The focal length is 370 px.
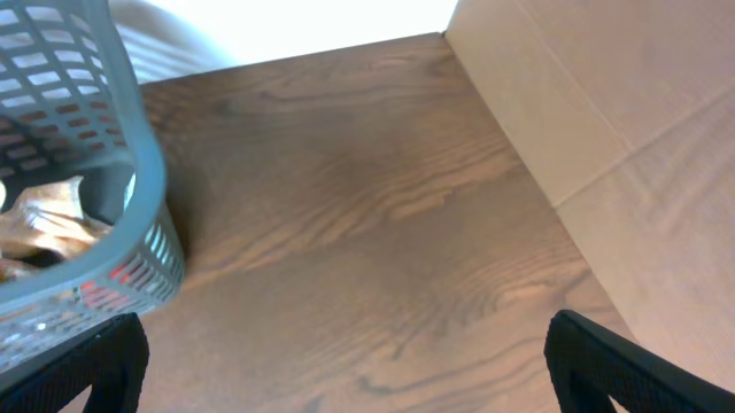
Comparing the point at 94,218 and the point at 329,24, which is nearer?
the point at 94,218

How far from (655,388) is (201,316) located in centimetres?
49.3

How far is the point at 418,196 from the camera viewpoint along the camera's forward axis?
1.951ft

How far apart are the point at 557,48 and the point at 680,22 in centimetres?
15.7

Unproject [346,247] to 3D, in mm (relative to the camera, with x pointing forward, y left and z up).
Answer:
(541, 26, -62)

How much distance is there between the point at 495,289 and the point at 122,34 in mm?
649

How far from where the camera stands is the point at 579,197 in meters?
0.57

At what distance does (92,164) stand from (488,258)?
579 millimetres

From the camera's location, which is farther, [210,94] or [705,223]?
[210,94]

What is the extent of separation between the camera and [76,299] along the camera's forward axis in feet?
0.91

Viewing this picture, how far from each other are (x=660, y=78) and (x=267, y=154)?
520 mm

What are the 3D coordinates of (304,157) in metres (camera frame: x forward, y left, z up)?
(0.592, 0.094, 0.074)

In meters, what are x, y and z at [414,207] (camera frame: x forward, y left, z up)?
(0.586, -0.078, -0.004)

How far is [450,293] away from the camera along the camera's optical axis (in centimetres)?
53.7

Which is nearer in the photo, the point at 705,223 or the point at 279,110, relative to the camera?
the point at 705,223

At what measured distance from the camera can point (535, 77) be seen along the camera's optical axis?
22.88 inches

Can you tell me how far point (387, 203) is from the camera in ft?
1.91

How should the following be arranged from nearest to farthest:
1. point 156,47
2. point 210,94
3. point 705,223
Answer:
point 705,223 → point 156,47 → point 210,94

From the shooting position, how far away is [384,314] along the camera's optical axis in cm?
50.9

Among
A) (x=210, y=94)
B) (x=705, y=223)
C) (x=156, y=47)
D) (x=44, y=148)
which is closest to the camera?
(x=705, y=223)

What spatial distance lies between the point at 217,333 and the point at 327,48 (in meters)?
0.52

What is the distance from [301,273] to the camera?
0.51m

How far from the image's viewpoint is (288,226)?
21.23 inches
